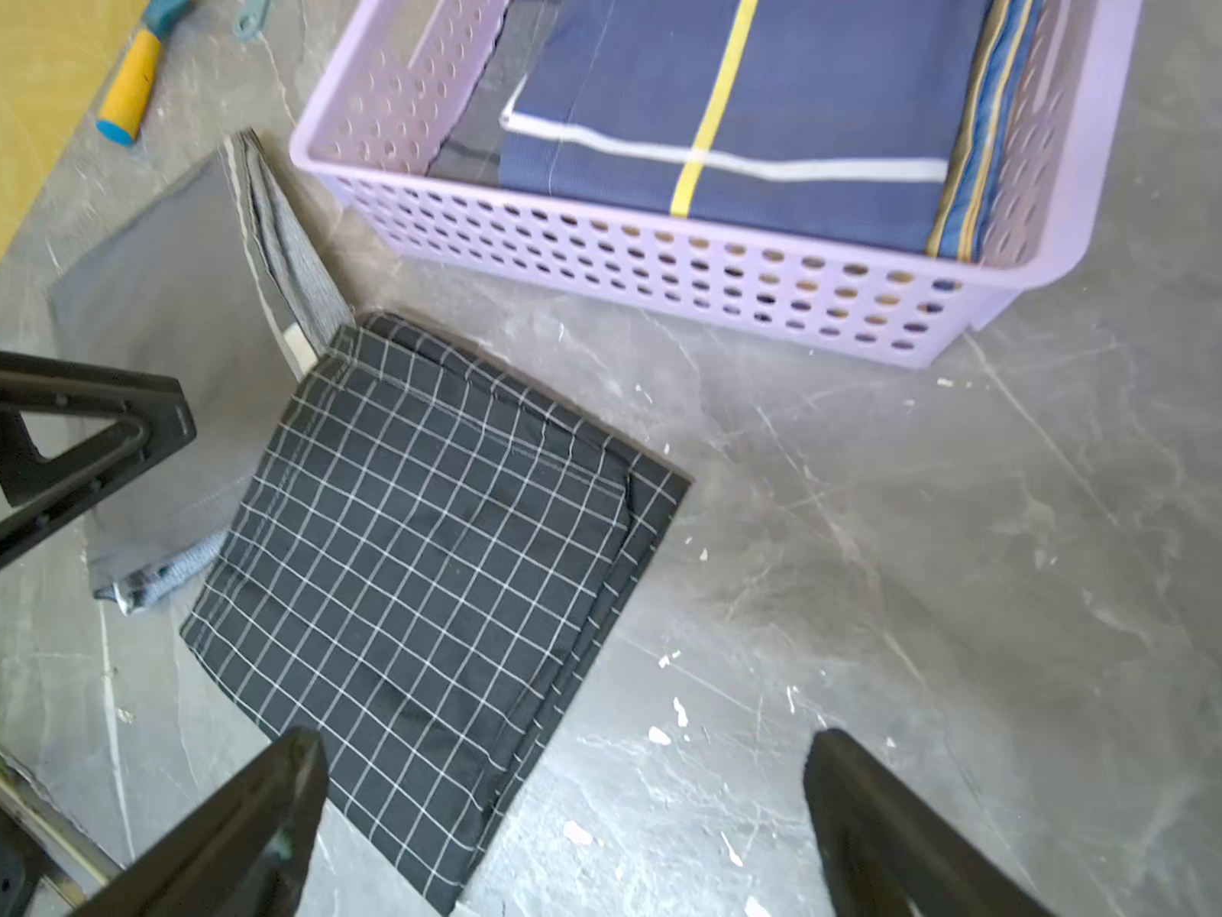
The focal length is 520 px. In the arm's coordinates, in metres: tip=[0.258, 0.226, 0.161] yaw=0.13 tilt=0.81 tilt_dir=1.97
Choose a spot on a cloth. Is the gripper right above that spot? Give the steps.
Cloth: at (450, 523)
Spot straight below the gripper: (646, 687)
Gap right in the image ≈ -0.098 m
Gap up in the image ≈ 0.072 m
Image right, in the arm's axes = (cos(yaw), sin(yaw)) = (cos(0.13), sin(0.13)) = (0.992, 0.130)
Image up, in the arm's axes = (-sin(yaw), cos(yaw)) = (-0.130, 0.992)
Move = gap right * image right + gap up * image up = -0.098 * (0.992, 0.130) + 0.072 * (-0.130, 0.992) = (-0.107, 0.059) m
Goal = tip + move = (0.258, 0.226) + (-0.107, 0.059) = (0.151, 0.285) m
Length of the move = sqrt((-0.107)^2 + 0.059^2) = 0.122 m
Lined up (within 0.02 m)? 0.122 >= 0.02, so no
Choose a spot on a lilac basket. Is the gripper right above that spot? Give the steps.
Lilac basket: at (873, 303)
Spot straight below the gripper: (646, 687)
Gap right in the image ≈ 0.098 m
Gap up in the image ≈ 0.134 m
Image right, in the arm's axes = (cos(yaw), sin(yaw)) = (cos(0.13), sin(0.13)) = (0.992, 0.130)
Image up, in the arm's axes = (-sin(yaw), cos(yaw)) = (-0.130, 0.992)
Move = gap right * image right + gap up * image up = 0.098 * (0.992, 0.130) + 0.134 * (-0.130, 0.992) = (0.080, 0.146) m
Goal = tip + move = (0.258, 0.226) + (0.080, 0.146) = (0.338, 0.372) m
Length of the move = sqrt(0.080^2 + 0.146^2) = 0.166 m
Lined up (within 0.02 m)? 0.166 >= 0.02, so no
